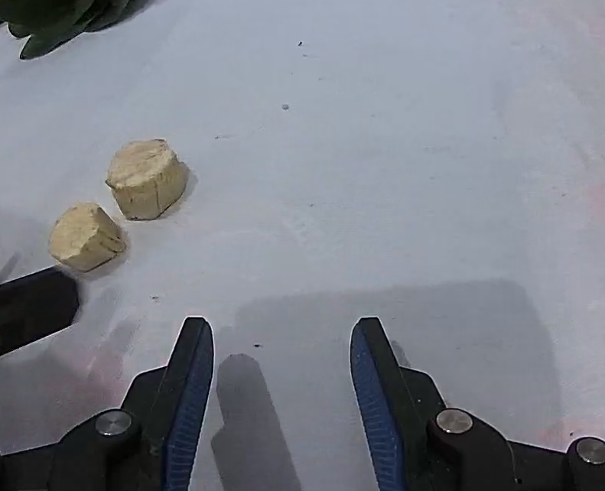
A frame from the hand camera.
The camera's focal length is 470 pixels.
Please tell me whether the spot at pixel column 594, row 164 or the spot at pixel column 34, row 166 is farther from the camera. Tell me briefly.
The spot at pixel column 34, row 166, I'd say.

What depth would a depth sensor at the camera report for the spot at pixel column 537, row 264 (metres)? Round it. Tell me briefly.
It's 0.14 m away.

Please estimate how far the spot at pixel column 551, row 59 lies from the spot at pixel column 387, row 11. Report lengths in metres. Round it. Tell me briefly.
That's roughly 0.09 m.

Please report the distance between the lens and the spot at pixel column 387, row 11. Report lengths in metres. Round it. Tell me briefly.
Somewhere near 0.23 m.

